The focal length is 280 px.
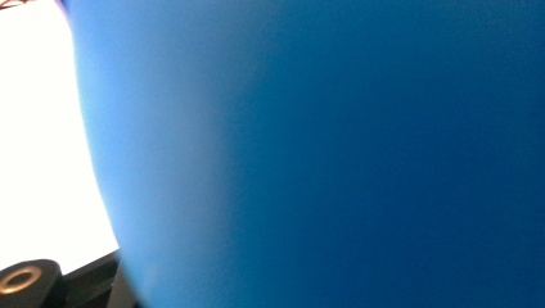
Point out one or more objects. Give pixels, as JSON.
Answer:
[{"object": "bottle", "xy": [354, 154]}]

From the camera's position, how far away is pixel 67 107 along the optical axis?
26.4 centimetres

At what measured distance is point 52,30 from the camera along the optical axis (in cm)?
38.1

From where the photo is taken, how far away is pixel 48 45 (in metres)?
0.350

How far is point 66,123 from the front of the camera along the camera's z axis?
248 mm

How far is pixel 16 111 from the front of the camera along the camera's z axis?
0.264 m

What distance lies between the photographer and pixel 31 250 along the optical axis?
6.82 inches

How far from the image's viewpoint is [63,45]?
34.7 centimetres

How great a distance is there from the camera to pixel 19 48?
34.9 cm
